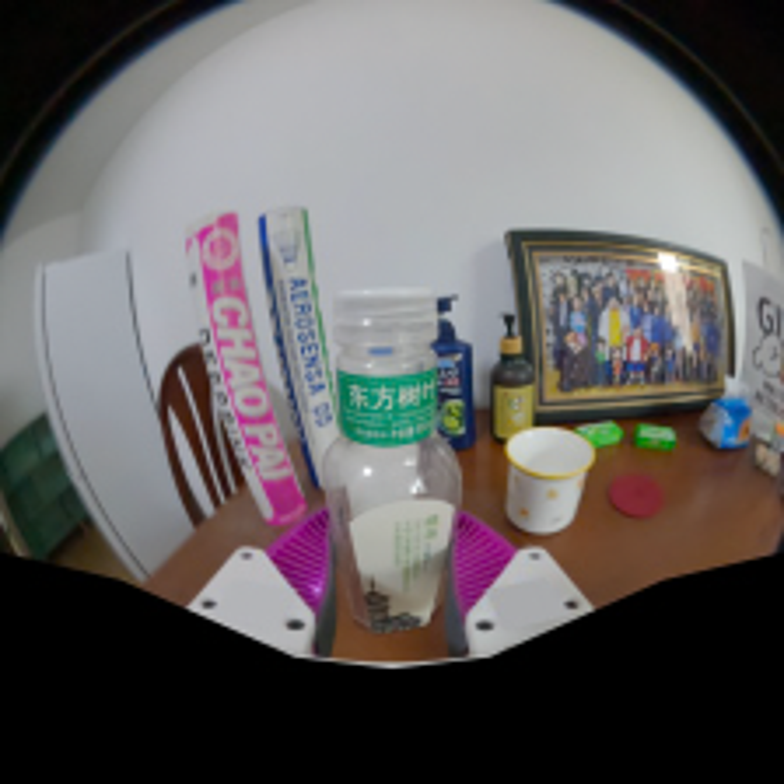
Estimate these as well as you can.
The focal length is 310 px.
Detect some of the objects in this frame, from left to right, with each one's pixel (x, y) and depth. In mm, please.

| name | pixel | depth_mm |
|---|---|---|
| wooden chair | [187, 400] | 675 |
| pink cylindrical tube | [243, 400] | 301 |
| blue pump bottle | [456, 418] | 457 |
| dark pump bottle | [512, 383] | 427 |
| white cup | [547, 470] | 323 |
| green small packet | [607, 432] | 401 |
| red round coaster | [631, 495] | 282 |

